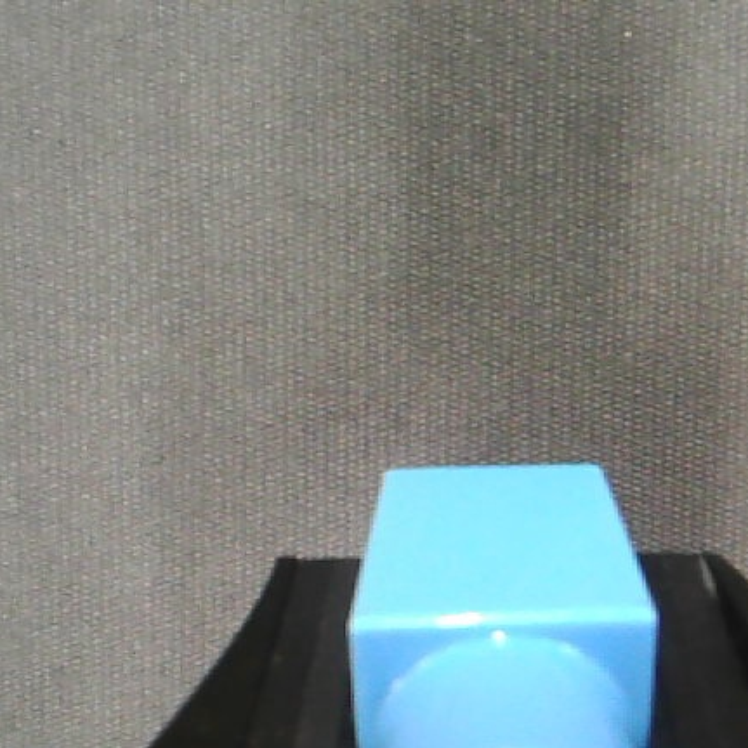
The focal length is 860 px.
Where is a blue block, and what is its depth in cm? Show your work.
Pixel: (505, 620)
Endpoints: (351, 651), (655, 648)
Span in the image = √((655 − 351)² + (651 − 648)²) = 304 px
Physical span ≈ 2.8 cm
Distance = focal length × physical span ÷ span in the image = 860 × 2.8 ÷ 304 = 7.9 cm
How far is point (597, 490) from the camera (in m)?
0.104
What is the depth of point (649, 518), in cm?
20.0
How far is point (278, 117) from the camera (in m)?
0.194
